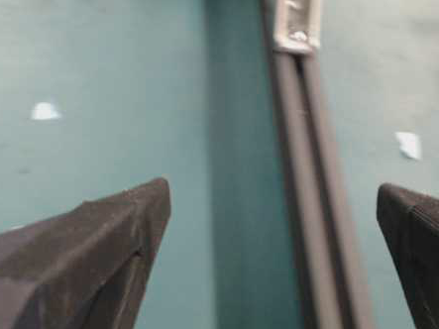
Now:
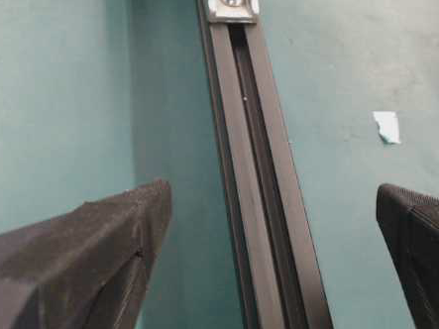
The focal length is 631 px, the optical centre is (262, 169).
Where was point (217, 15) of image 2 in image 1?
[281, 45]
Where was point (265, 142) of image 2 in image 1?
[316, 143]
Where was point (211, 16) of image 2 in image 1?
[276, 46]
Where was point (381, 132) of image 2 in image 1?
[402, 149]
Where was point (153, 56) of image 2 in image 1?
[223, 76]
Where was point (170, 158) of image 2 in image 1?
[237, 155]
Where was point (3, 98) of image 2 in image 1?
[109, 100]
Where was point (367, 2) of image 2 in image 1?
[397, 45]
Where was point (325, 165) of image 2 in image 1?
[358, 171]
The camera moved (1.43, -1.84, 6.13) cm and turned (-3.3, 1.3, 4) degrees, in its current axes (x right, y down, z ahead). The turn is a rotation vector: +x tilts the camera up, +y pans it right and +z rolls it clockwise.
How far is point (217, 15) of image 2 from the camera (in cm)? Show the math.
Same point in image 1: (281, 45)
Lens distortion: small
Corrected for the turn = (281, 45) rotated by (3.3, -1.3, -4) degrees = (257, 6)
Parallax in x = 257 - 217 = 40 px
Pixels from centre = 257 - 262 = -5 px
Depth = (focal length × move right - pixels from centre × move ahead) / parallax = (631 × 1.43 - (-5) × 6.13) / 40 = (902.33 - (-30.65)) / 40 = 932.98 / 40 = 23.3 cm
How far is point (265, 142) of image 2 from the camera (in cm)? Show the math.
Same point in image 1: (316, 143)
Lens distortion: small
Corrected for the turn = (316, 143) rotated by (3.3, -1.3, -4) degrees = (299, 103)
Parallax in y = 103 - 142 = -39 px
Pixels from centre = 103 - 169 = -66 px
Depth = (focal length × move down - pixels from centre × move ahead) / parallax = (631 × (-1.84) - (-66) × 6.13) / (-39) = (-1161.04 - (-404.58)) / (-39) = -756.46 / (-39) = 19.4 cm
